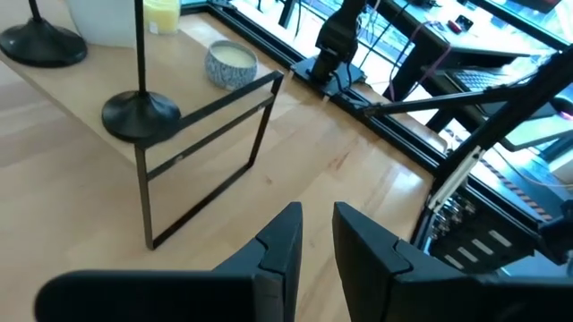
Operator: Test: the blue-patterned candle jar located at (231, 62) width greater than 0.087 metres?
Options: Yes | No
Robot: No
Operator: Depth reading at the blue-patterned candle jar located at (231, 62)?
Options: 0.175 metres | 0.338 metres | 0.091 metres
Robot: 0.338 metres
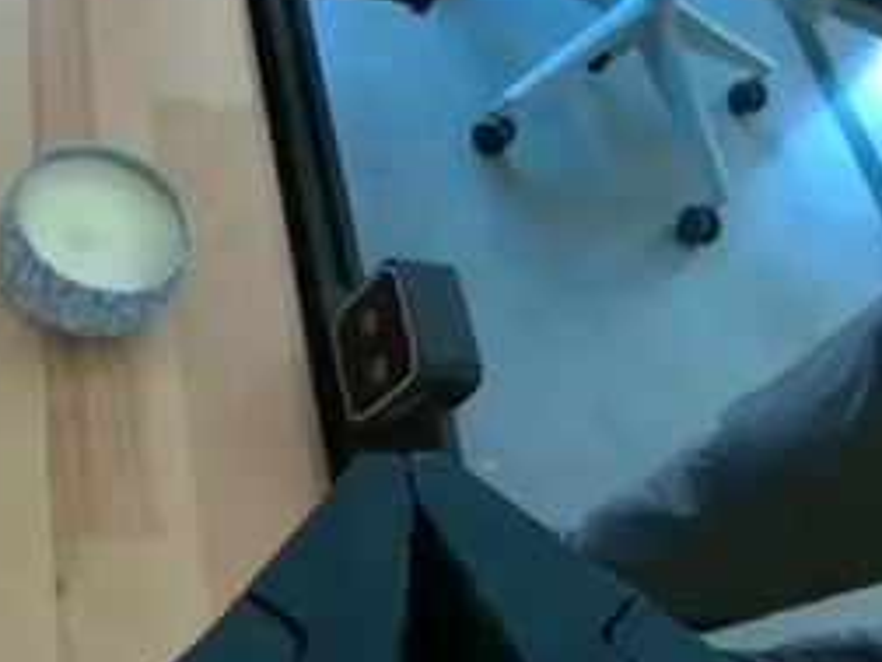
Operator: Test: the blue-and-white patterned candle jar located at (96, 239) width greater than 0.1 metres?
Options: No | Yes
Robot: No
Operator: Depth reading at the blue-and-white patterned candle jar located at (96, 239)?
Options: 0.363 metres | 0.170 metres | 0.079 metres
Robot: 0.363 metres
